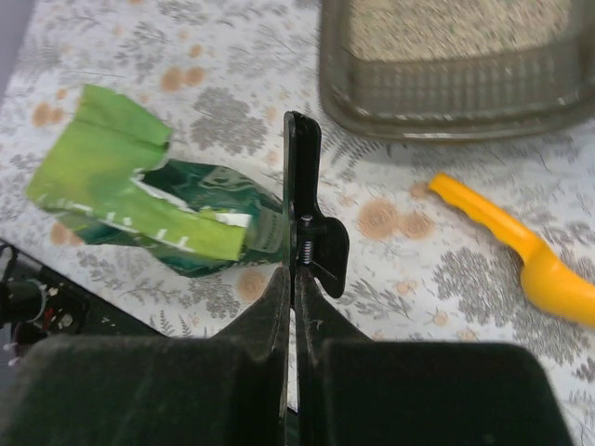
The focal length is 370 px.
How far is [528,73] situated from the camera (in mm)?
294

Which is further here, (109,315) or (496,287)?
(109,315)

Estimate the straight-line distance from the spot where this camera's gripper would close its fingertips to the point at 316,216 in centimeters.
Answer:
2.5

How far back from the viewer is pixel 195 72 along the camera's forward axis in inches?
20.43

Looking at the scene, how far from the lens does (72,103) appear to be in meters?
0.60

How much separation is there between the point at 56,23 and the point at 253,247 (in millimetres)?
626

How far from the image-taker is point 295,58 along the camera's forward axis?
46.4 centimetres

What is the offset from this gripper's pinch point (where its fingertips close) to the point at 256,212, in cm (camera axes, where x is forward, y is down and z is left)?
(19.3, -3.3, 3.8)

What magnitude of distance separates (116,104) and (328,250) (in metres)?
0.28

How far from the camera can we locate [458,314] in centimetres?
36.5

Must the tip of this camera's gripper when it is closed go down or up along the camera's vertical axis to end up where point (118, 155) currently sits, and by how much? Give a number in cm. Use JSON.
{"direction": "up", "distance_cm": 8.1}

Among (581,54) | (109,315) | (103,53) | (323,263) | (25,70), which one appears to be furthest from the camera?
(25,70)

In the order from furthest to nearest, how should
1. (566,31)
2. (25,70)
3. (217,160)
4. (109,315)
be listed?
(25,70)
(109,315)
(217,160)
(566,31)

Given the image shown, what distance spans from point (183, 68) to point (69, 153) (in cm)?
26.0

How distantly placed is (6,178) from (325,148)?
594mm

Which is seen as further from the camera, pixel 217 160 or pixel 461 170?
pixel 217 160

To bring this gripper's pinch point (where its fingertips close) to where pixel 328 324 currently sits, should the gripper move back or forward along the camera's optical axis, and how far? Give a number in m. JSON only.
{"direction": "back", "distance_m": 0.062}

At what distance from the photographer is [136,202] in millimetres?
284

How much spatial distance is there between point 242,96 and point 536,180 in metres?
0.36

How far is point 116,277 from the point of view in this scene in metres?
0.53

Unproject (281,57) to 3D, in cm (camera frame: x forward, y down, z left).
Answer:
(47.2, -22.1, 2.2)

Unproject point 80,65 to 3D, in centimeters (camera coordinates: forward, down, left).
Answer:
(61.0, -27.3, 36.7)

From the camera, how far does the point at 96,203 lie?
0.29m

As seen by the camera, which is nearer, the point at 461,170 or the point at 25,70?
the point at 461,170

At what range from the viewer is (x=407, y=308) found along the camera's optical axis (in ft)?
1.26

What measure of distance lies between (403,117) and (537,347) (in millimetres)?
248

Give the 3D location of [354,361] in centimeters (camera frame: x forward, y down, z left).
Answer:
(3.3, 1.2, -0.5)
